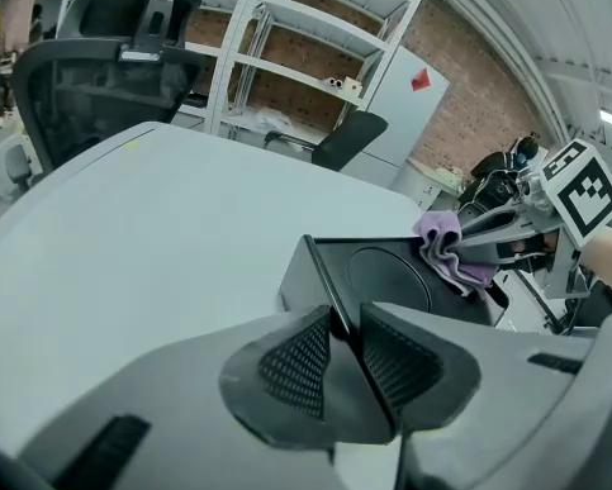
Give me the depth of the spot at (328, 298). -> About 11.9 cm
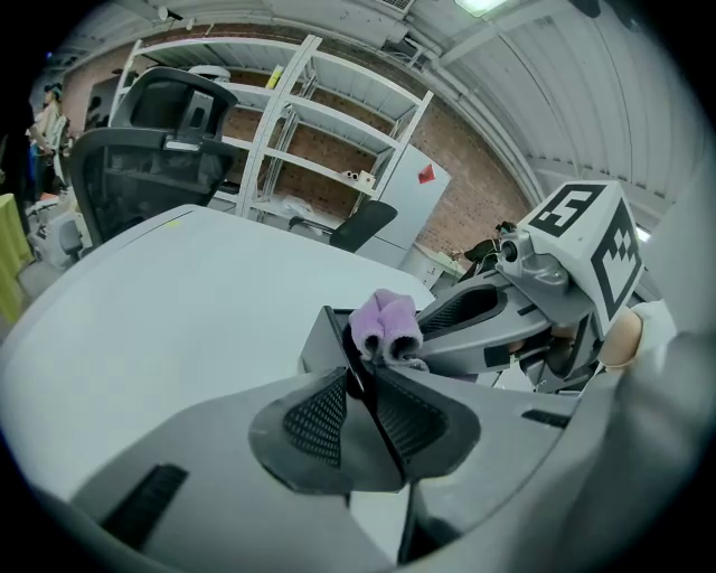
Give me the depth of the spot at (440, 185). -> About 134.5 cm
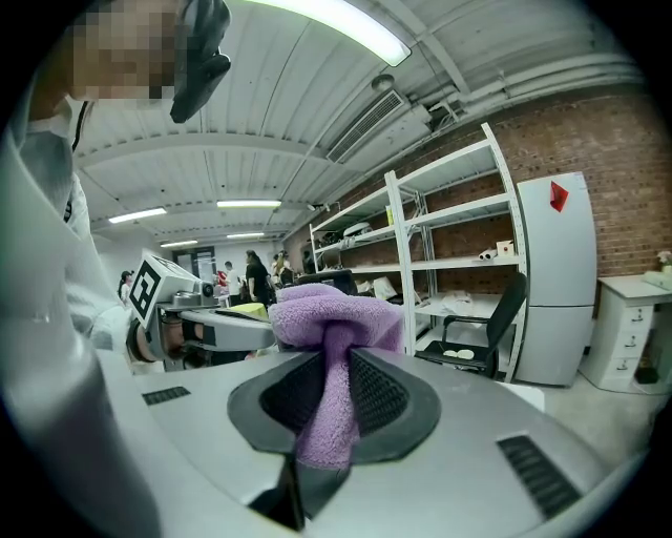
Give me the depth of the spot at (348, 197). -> About 307.6 cm
